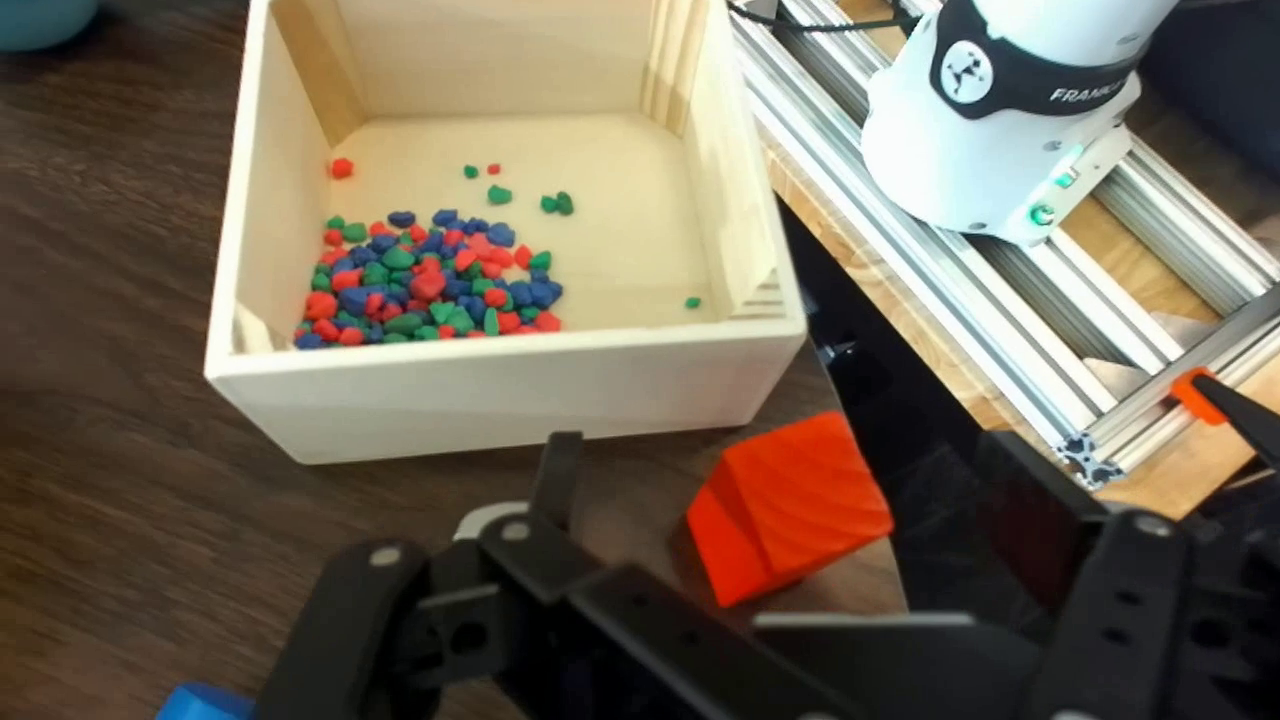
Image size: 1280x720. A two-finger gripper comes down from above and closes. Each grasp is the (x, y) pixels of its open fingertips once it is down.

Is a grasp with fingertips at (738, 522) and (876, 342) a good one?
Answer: No

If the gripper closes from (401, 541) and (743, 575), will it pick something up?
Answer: No

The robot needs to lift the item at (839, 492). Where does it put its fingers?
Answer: [[644, 509], [900, 524]]

